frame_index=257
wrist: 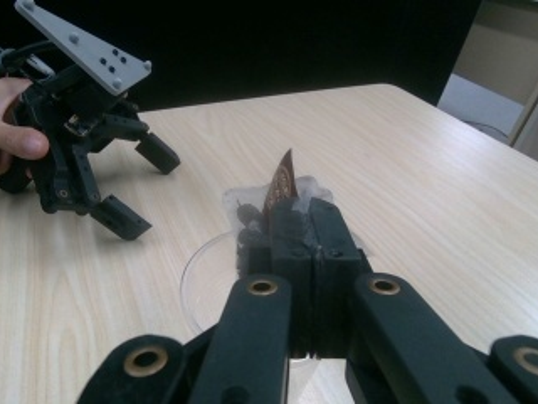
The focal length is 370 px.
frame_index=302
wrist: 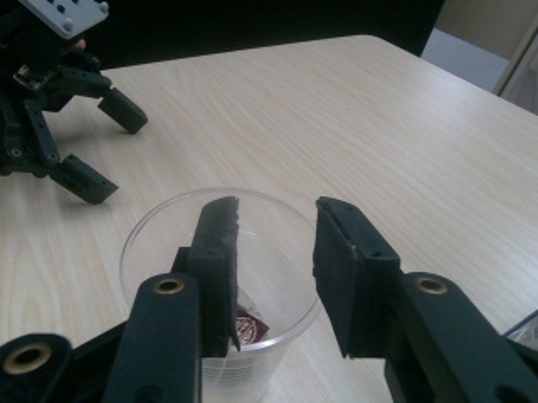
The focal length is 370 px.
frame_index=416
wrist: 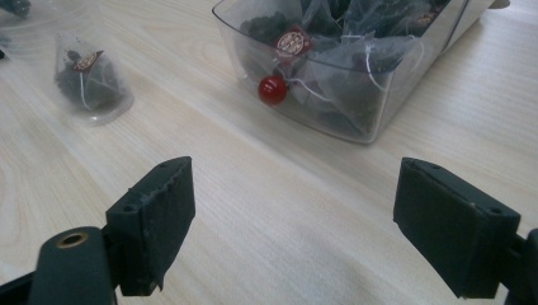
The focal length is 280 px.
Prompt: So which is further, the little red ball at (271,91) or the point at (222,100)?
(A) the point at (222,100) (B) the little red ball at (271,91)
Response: A

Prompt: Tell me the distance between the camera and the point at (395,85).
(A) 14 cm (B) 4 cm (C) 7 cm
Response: A

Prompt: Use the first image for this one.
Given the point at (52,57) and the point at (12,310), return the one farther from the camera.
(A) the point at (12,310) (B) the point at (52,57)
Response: B

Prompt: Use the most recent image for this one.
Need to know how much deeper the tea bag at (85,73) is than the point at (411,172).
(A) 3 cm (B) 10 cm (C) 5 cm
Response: B

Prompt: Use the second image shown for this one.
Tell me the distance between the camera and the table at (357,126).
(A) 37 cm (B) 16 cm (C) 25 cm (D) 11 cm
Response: A

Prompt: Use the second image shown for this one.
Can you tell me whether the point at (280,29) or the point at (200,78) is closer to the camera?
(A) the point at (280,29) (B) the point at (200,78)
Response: B

